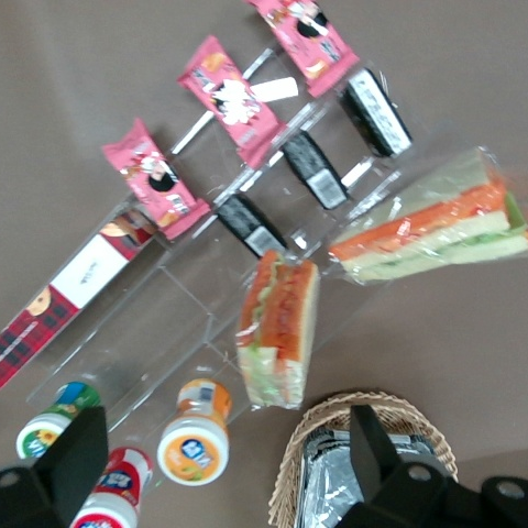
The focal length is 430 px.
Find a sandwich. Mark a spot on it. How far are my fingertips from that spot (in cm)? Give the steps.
Where the fingertips would meet: pixel (232, 410), depth ≈ 15.5 cm
Sandwich: pixel (458, 217), depth ≈ 27.8 cm
Ahead = object depth − fingertip depth = 27.8 − 15.5 = 12.3 cm
Right of the fingertips ≈ 14.1 cm
Down from the fingertips ≈ -8.5 cm
Total distance = √(ahead² + right² + down²) = √(12.3² + 14.1² + (-8.5)²) = 20.6 cm
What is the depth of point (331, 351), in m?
0.560
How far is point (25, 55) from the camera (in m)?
0.479
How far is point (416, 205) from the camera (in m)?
0.309
